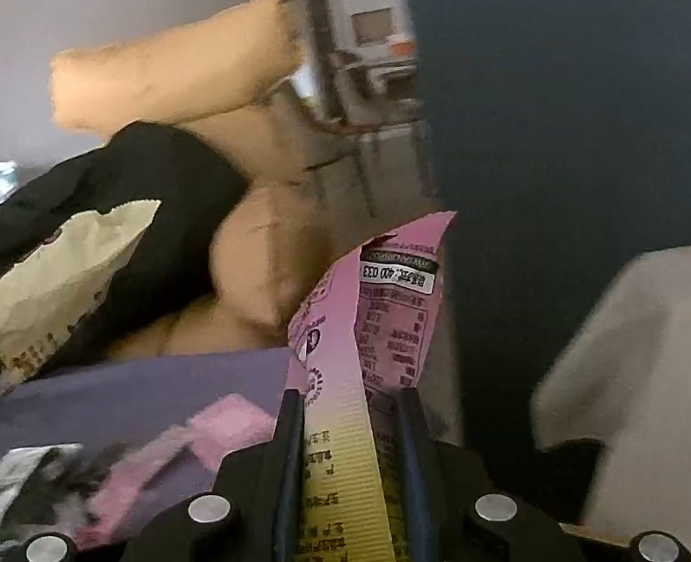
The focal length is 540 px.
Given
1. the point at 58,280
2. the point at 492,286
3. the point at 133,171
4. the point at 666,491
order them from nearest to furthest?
the point at 58,280 → the point at 666,491 → the point at 492,286 → the point at 133,171

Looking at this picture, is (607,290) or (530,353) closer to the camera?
(607,290)

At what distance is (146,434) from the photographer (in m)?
0.472

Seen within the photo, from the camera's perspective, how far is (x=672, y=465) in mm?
206

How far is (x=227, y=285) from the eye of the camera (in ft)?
2.372

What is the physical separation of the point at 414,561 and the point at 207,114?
1.180m

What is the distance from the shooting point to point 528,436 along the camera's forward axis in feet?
1.583

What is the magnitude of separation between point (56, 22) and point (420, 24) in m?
2.786

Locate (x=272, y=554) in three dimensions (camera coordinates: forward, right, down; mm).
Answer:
(71, -11, 40)

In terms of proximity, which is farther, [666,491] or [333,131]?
[333,131]

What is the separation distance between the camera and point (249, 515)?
7.9 cm

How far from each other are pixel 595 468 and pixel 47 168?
2641 mm

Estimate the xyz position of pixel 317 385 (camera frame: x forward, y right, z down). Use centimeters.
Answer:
(10.8, -0.6, 2.1)

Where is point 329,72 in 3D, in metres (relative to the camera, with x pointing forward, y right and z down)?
(3.390, -0.111, -1.392)

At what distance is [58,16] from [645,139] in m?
2.953

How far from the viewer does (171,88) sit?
110.1cm

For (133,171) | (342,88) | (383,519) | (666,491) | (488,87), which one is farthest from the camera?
(342,88)

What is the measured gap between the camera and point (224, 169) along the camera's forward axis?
92.1 cm

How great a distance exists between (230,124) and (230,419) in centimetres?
84.3

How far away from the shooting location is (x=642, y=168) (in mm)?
349

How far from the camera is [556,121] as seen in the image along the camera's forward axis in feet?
1.181

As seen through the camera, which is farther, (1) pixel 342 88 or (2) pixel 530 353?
(1) pixel 342 88

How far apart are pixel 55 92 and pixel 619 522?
54.36 inches
